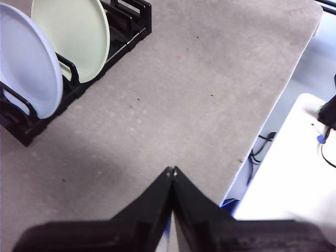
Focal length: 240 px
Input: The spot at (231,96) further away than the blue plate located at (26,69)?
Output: yes
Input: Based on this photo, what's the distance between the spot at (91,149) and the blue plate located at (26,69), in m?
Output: 0.189 metres
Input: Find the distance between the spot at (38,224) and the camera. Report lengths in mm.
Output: 390 millimetres
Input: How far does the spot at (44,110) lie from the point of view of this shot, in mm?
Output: 449 millimetres
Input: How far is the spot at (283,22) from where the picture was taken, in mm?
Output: 669 millimetres
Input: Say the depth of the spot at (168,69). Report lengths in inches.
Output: 22.1 inches
